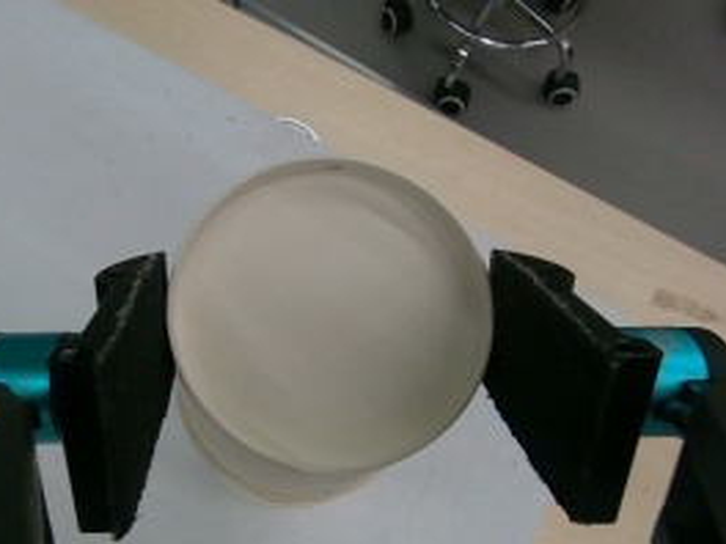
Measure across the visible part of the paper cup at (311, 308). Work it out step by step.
Physical size: about 5.3 cm
Opposite edges: (239, 185), (400, 457)
Apparent size = sqrt((400 - 239)^2 + (457 - 185)^2) = 316 px
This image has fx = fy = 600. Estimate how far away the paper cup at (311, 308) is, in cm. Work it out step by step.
Depth = focal length * physical size / apparent size = 600 * 5.3 / 316 = 10.1 cm
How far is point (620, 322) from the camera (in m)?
0.34
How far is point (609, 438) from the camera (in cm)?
7.8
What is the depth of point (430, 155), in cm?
37.9
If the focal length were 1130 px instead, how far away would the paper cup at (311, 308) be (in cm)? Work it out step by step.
Depth = focal length * physical size / apparent size = 1130 * 5.3 / 316 = 19.0 cm
